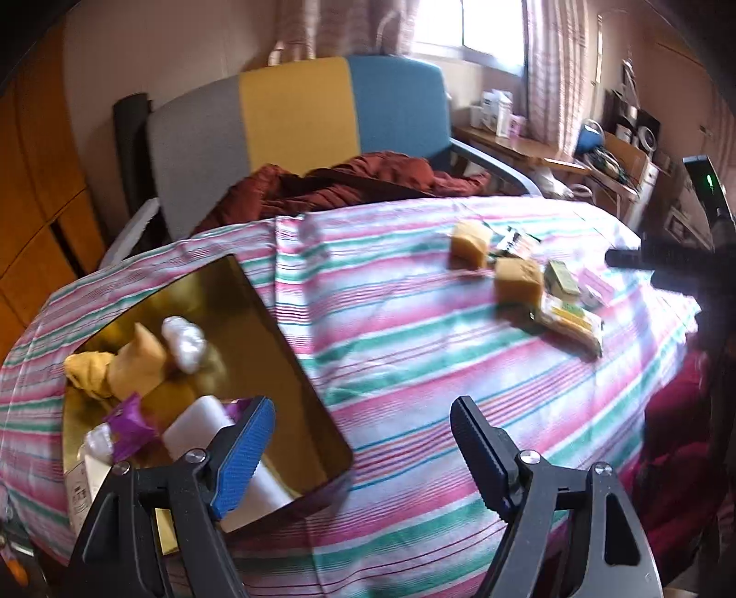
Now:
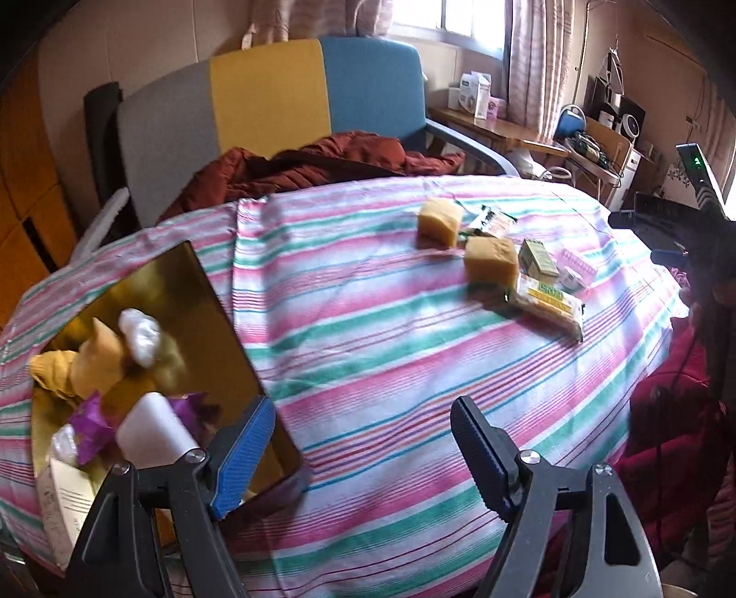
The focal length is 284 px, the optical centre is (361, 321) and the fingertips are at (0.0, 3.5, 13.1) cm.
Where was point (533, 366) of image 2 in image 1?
[556, 379]
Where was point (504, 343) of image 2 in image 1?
[529, 358]
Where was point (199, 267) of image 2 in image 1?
[245, 279]
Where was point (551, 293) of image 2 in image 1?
[573, 311]
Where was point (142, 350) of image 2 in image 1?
[187, 356]
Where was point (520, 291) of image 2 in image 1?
[545, 309]
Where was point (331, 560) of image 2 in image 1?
[370, 556]
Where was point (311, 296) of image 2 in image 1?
[353, 312]
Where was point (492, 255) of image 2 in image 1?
[519, 276]
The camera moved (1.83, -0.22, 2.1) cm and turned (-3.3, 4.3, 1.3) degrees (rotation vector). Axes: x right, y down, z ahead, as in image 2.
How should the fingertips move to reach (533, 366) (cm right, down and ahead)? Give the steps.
Same point in image 1: (556, 379)
Lens distortion: too large to triangulate
Estimated depth ≈ 23.2 cm
Right of the camera ≈ 16.3 cm
Down from the camera ≈ 4.3 cm
From the fingertips = (right, down, depth) − fingertips = (16.3, 4.3, 23.2) − (0.0, 3.5, 13.1) = (16.3, 0.8, 10.1) cm
Would closing now pinch that exact spot? no
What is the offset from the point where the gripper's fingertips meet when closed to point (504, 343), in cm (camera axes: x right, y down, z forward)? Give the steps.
Same point in image 1: (529, 358)
Lens distortion: too large to triangulate
Estimated depth ≈ 25.1 cm
Right of the camera ≈ 13.9 cm
Down from the camera ≈ 2.1 cm
From the fingertips = (right, down, depth) − fingertips = (13.9, 2.1, 25.1) − (0.0, 3.5, 13.1) = (13.9, -1.4, 12.0) cm
Would closing now pinch that exact spot? no
